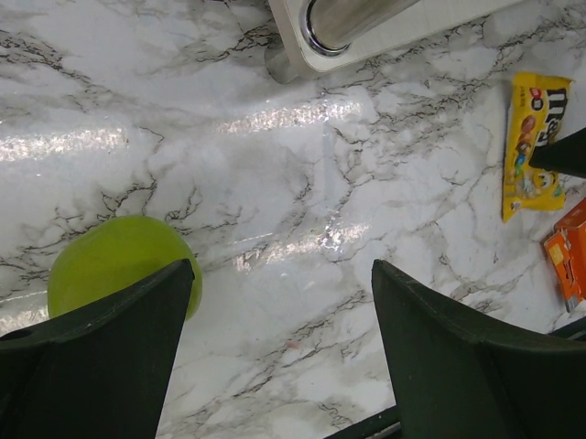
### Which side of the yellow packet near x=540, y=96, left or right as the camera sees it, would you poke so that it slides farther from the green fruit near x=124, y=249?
left

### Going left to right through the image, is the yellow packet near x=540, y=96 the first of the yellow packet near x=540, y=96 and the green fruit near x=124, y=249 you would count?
no

